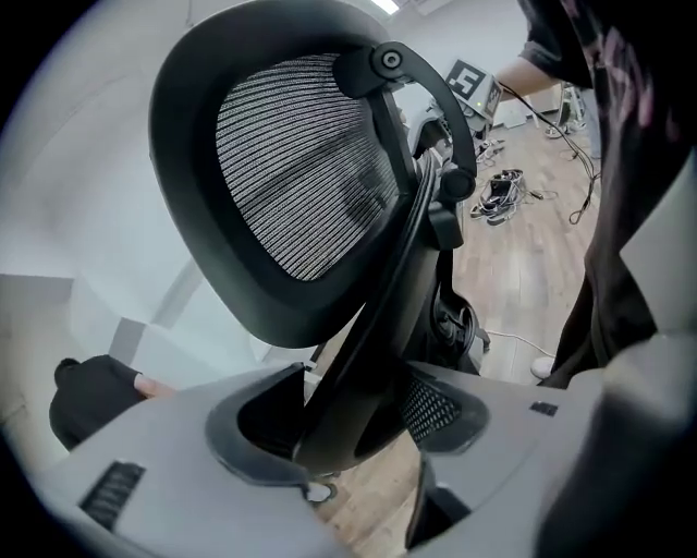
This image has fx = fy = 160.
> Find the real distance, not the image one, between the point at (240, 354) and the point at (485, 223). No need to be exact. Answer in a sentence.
distance from the point at (240, 354) to the point at (485, 223) is roughly 2.5 metres
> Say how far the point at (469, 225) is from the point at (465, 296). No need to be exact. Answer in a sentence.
distance from the point at (469, 225) to the point at (465, 296) is roughly 0.8 metres
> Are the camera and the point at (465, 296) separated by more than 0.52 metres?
Yes.
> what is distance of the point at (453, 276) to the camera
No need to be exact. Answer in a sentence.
The z-distance from the camera to the point at (453, 276) is 1.2 metres.
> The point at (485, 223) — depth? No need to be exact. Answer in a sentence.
The depth of the point at (485, 223) is 1.2 metres.
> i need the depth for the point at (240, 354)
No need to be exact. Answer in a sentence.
The point at (240, 354) sits 1.2 metres from the camera.
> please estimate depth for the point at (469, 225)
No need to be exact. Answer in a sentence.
The distance between the lens and the point at (469, 225) is 1.4 metres.
